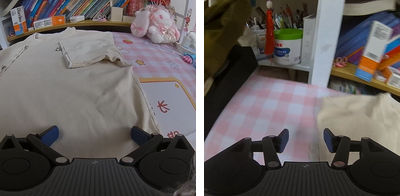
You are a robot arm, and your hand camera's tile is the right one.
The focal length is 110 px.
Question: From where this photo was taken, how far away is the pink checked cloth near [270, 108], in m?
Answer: It's about 0.192m away.

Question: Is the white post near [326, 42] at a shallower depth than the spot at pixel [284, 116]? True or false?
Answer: False

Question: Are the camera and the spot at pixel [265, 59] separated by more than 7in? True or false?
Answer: True

